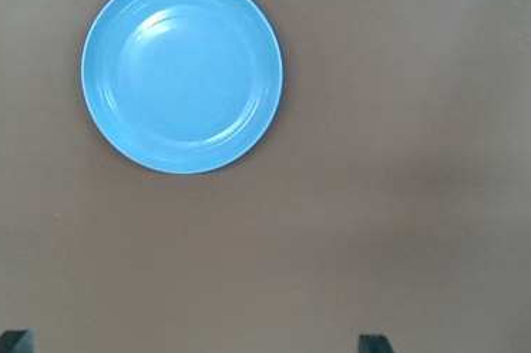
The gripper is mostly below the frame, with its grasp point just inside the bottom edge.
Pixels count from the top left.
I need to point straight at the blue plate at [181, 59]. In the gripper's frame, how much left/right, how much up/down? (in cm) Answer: Left: 4.2 centimeters / up: 10.3 centimeters.
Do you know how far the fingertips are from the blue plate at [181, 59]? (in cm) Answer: 42.8 centimeters.
